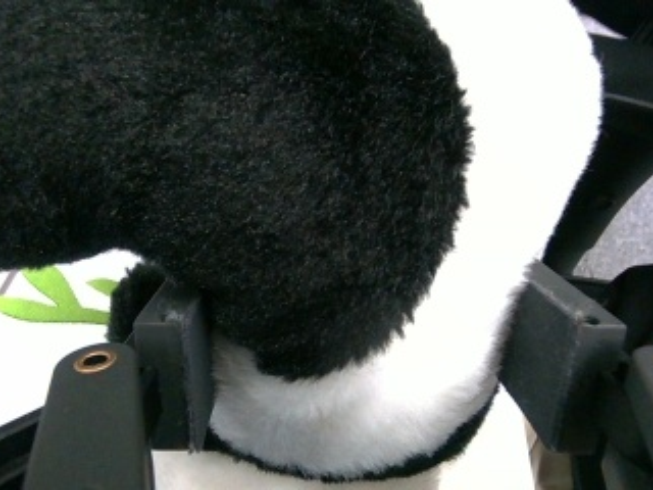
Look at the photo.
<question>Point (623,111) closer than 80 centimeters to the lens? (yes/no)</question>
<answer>Yes.</answer>
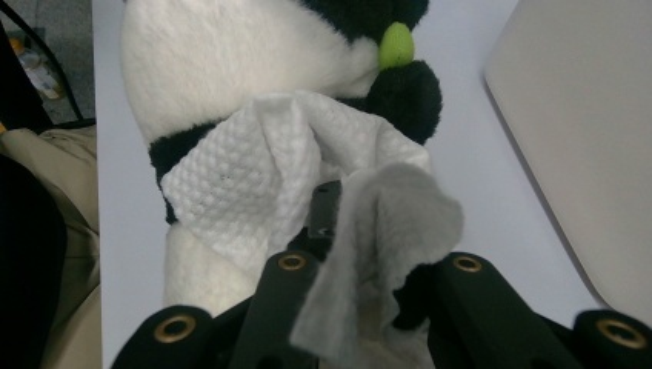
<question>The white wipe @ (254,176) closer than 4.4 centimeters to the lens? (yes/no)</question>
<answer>No.</answer>
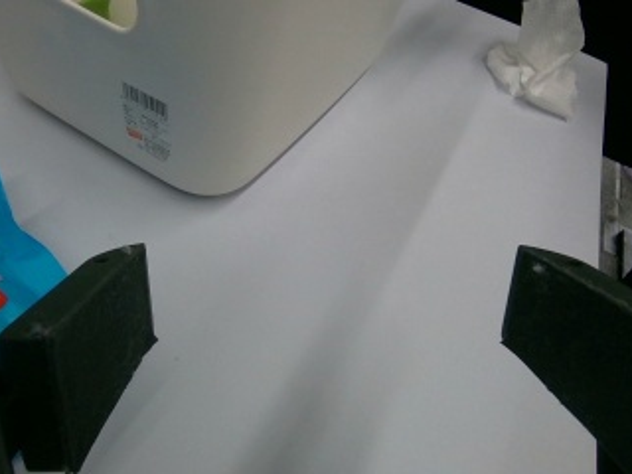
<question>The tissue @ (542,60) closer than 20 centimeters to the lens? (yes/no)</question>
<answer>No.</answer>
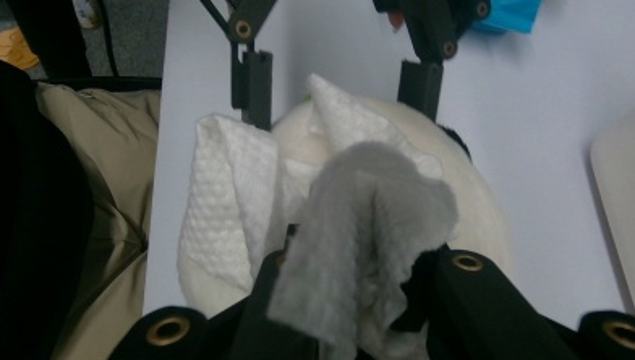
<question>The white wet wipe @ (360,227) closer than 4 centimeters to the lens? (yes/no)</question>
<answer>No.</answer>
